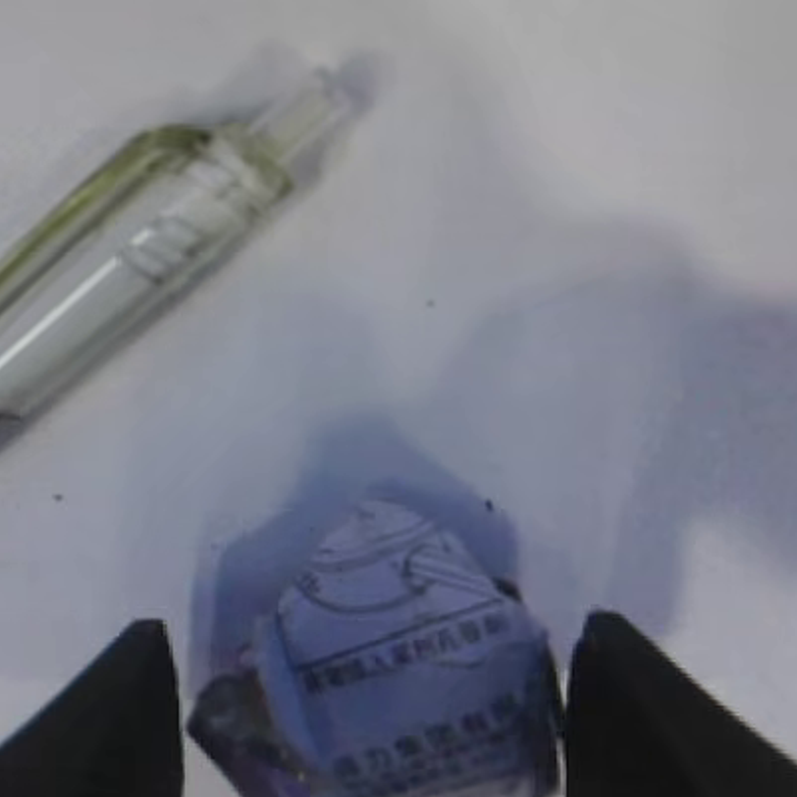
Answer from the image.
> Ignoring left-right and up-down, how far ahead of the fingers along the tool axis is the green pen seen at (38, 348)? (in m)
0.007m
> Is the green pen seen at (38, 348) sitting left or right of the fingertips?
left
> To get the tool pointing straight at the crumpled paper ball seen at (406, 724), which way do I go and by how much? (in m)
right by 0.004m and down by 0.001m
